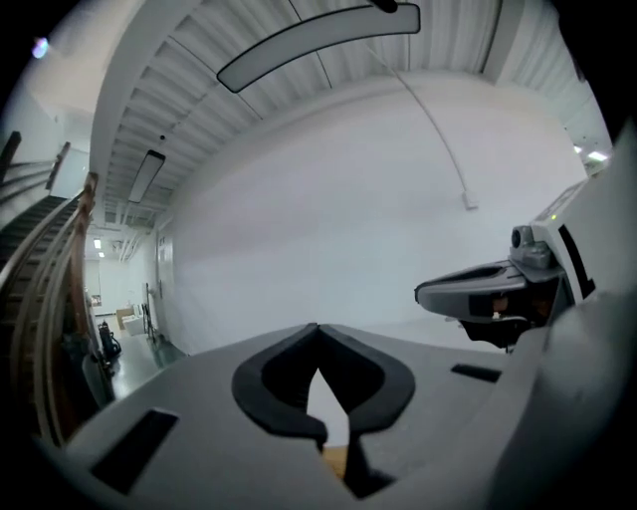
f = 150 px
From where the picture was taken, the surface at [308, 207] is about 97.5 centimetres away.
From where the picture was taken, the surface at [247, 274] is about 116.2 centimetres away.
From where the picture was taken, the plain white wall at pixel [327, 198] is about 92.5 centimetres away.
From where the picture was taken, the surface at [195, 148] is about 133.9 centimetres away.
From where the picture was taken, the surface at [416, 232] is about 72.6 centimetres away.
